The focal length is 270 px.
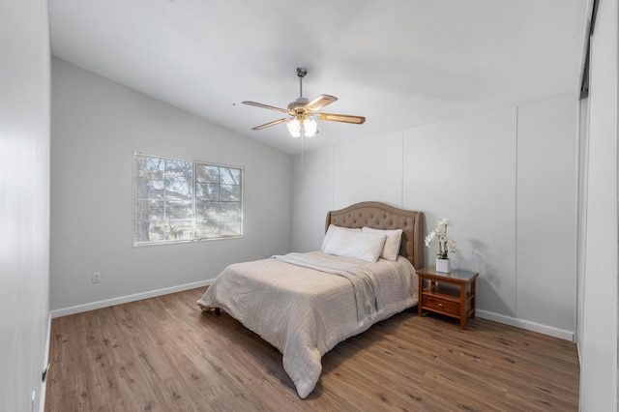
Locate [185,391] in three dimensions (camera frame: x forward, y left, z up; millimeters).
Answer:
(1897, 885, -1319)

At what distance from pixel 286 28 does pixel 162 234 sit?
3.22 m

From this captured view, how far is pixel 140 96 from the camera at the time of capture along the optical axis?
146 inches

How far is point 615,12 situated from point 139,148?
14.3 ft

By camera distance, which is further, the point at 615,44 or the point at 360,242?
the point at 360,242

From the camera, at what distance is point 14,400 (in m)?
0.75

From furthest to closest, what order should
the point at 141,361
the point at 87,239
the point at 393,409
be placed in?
the point at 87,239
the point at 141,361
the point at 393,409

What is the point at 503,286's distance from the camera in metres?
2.93

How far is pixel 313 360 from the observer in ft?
6.39

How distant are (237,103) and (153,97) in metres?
1.27

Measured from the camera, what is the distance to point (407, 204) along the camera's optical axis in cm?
371

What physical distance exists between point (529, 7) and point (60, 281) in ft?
16.5

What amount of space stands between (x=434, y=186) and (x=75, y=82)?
461cm

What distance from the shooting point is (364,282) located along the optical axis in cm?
271

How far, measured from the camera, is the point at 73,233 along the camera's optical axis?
3.19 m

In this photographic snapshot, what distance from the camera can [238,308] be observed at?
2742mm

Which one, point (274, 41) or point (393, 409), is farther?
point (274, 41)

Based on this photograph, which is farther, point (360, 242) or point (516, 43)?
point (360, 242)

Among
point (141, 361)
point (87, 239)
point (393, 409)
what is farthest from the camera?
point (87, 239)

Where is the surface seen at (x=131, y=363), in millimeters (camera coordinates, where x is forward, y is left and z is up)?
(2217, 1485, -1308)

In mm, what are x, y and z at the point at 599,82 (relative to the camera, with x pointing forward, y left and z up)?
(1202, -1307, 557)

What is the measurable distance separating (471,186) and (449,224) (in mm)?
525

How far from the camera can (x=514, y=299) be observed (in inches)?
113
